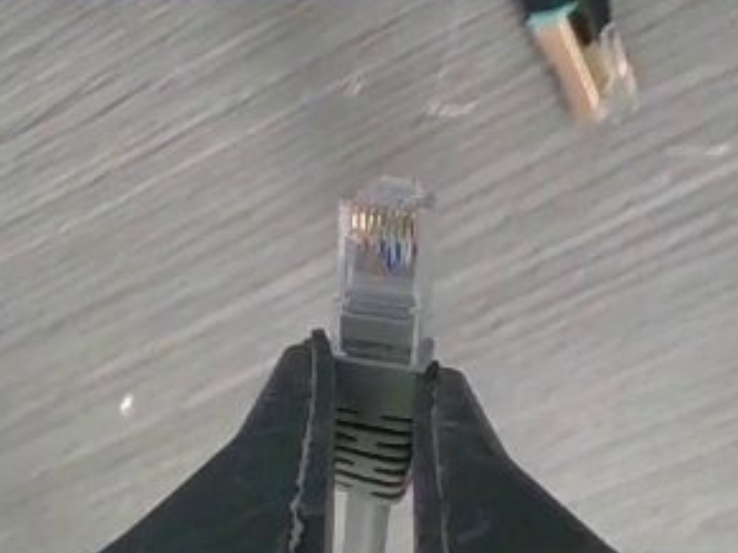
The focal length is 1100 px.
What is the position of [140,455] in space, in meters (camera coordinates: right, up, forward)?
(-0.050, -0.039, 0.245)

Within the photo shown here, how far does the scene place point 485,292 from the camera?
221 millimetres

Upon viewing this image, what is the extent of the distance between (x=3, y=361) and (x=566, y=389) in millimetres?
123

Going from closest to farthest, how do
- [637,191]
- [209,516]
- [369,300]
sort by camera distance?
[209,516] < [369,300] < [637,191]

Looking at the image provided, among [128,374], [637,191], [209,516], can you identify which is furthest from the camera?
[128,374]

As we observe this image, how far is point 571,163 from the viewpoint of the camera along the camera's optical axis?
210mm

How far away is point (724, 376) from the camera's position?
217mm

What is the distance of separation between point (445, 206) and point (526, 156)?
0.75 inches

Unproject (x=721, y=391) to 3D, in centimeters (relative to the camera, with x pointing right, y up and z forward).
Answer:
(7.1, -2.3, 21.8)

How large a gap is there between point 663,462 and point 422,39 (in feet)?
0.324

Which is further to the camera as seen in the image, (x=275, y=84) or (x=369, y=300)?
(x=275, y=84)

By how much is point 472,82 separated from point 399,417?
0.321 feet

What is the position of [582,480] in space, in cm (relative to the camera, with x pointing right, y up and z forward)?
(4.5, -4.3, 22.8)

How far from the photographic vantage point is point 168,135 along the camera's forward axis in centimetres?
22.3

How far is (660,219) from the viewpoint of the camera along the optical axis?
21.0 centimetres

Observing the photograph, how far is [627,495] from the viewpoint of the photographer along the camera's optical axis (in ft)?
0.747

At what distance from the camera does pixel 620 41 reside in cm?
20.2

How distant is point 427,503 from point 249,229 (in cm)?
13.7

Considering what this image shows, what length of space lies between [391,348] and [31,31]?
0.126 meters

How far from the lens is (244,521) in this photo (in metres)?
0.089

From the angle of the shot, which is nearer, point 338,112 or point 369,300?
point 369,300

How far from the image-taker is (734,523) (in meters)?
0.225
